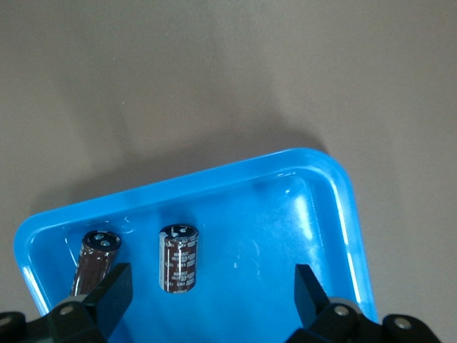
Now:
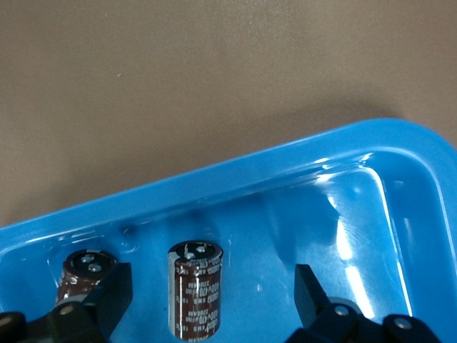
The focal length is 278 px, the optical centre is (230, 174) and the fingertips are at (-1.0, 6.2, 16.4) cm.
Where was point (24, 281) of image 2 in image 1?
[49, 253]
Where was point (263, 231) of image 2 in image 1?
[227, 218]
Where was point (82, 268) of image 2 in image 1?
[96, 243]
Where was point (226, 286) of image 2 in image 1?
[200, 256]
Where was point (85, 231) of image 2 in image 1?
[94, 218]
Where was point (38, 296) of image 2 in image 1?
[60, 264]
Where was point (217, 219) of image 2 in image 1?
[195, 209]
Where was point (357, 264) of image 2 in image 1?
[292, 242]
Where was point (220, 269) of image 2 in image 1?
[196, 243]
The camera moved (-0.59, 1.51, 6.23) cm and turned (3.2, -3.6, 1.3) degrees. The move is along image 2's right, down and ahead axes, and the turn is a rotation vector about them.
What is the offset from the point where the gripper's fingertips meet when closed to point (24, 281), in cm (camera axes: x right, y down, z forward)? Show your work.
Same point in image 1: (49, 253)
Lens distortion: small
With the camera's turn undone = (49, 253) rotated by (-3.2, 3.6, -1.3) degrees = (72, 271)
Shift in x = 72 - 24 = 48 px
Pixels from centre = 72 - 230 = -158 px
Depth = (focal length * move right - pixels from centre * move ahead) / shift = (278 * (-0.59) - (-158) * 6.23) / 48 = (-164.02 - (-984.34)) / 48 = 820.32 / 48 = 17.1 cm
Right of the camera: about -12.8 cm
Down from the camera: about 6.7 cm
From the fingertips = (right, down, depth) - fingertips = (-12.8, 6.7, 17.1) - (-1.0, 6.2, 16.4) = (-11.8, 0.5, 0.7) cm
If I closed now, would that point be between the fingertips? no
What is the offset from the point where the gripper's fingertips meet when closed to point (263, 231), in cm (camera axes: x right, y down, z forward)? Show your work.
Same point in image 1: (227, 218)
Lens distortion: small
With the camera's turn undone = (227, 218) rotated by (-3.2, 3.6, -1.3) degrees = (246, 234)
Shift in x = 246 - 263 = -17 px
Pixels from centre = 246 - 230 = 16 px
Depth = (focal length * move right - pixels from centre * move ahead) / shift = (278 * (-0.59) - 16 * 6.23) / (-17) = (-164.02 - 99.68) / (-17) = -263.7 / (-17) = 15.5 cm
Right of the camera = (x - centre x) * depth / focal length = (263 - 230) * 15.5 / 278 = 1.8 cm
Down from the camera = (y - centre y) * depth / focal length = (231 - 174) * 15.5 / 278 = 3.2 cm
From the fingertips = (right, down, depth) - fingertips = (1.8, 3.2, 15.5) - (-1.0, 6.2, 16.4) = (2.8, -3.0, -0.9) cm
If I closed now, would that point be between the fingertips? no
